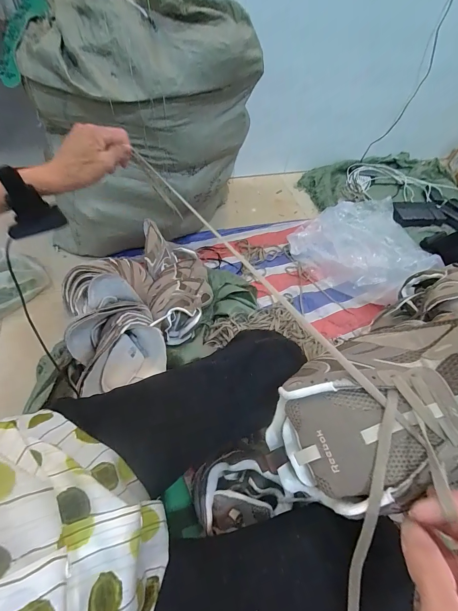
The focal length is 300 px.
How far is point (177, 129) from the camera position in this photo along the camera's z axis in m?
0.781

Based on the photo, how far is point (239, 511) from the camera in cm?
37.8

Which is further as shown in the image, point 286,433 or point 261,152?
point 261,152

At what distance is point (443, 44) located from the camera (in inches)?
44.05

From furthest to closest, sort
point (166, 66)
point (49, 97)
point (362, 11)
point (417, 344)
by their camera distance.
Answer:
point (362, 11)
point (49, 97)
point (166, 66)
point (417, 344)

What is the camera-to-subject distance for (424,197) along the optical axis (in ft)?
4.557

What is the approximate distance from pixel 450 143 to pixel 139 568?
2.033 meters

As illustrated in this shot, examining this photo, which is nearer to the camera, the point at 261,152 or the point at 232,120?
the point at 232,120

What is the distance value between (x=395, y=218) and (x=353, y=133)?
1.630 ft

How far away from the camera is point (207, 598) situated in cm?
30.3

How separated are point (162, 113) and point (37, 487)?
2.564 ft

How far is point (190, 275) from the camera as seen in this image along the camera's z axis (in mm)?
917

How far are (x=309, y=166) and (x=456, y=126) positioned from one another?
0.725m

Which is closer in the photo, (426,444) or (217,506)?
(426,444)

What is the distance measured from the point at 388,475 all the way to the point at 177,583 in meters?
0.256

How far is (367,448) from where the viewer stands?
0.756ft

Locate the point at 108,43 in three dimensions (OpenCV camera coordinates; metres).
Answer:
(-0.243, -0.531, 0.601)

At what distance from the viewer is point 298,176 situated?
1.458m

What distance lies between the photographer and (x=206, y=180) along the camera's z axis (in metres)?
0.928

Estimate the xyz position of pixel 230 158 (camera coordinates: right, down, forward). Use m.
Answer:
(0.003, -0.458, 0.926)

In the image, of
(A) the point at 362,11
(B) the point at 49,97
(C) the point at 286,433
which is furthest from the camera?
(A) the point at 362,11

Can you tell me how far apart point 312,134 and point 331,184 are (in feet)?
0.810

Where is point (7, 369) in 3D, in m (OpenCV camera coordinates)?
(-0.672, 0.194, 0.899)
